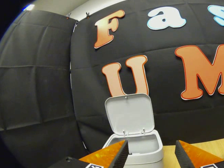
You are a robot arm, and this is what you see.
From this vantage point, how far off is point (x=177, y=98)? 51.9 cm
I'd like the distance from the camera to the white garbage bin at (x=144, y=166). 26.9 cm
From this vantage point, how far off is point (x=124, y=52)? 71.7 cm
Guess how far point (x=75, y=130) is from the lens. 82.3 cm
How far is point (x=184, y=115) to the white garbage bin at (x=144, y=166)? 42.1 cm
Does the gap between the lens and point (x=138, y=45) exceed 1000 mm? nope
